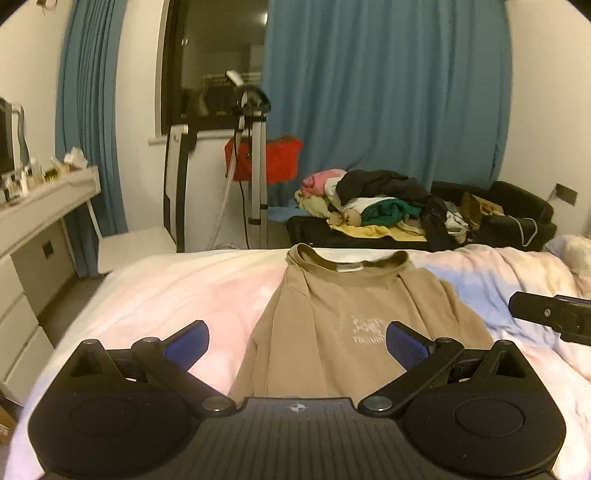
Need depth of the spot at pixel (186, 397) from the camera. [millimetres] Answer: 61
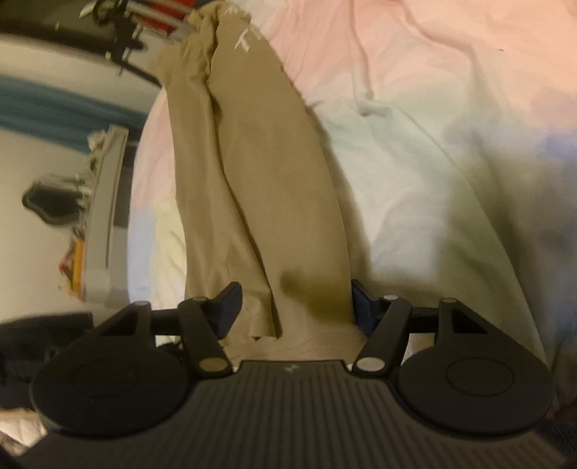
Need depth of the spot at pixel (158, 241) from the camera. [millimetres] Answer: 446
